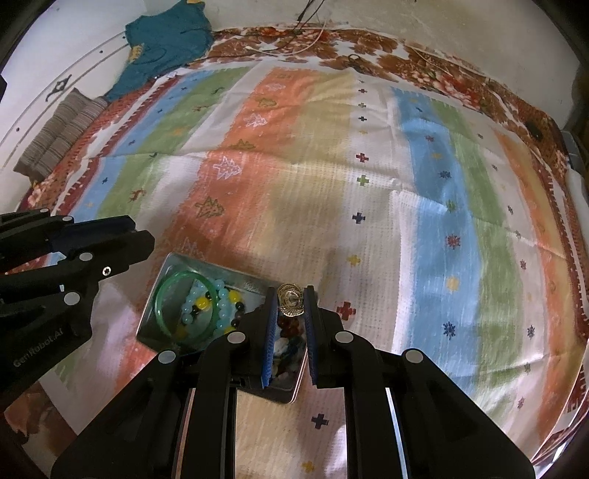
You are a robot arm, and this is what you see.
* **the spot at pixel column 240, row 375 distance to camera:** 6 centimeters
* **measured depth of the spot at pixel column 468, row 321:** 21 centimeters
* **farther target (the spot at pixel column 189, row 60, the spot at pixel column 241, row 383):** The spot at pixel column 189, row 60
* **distance from camera to the spot at pixel column 366, row 71:** 49 centimeters
* **more distant of the spot at pixel column 453, row 363 / the spot at pixel column 250, row 368:** The spot at pixel column 453, row 363
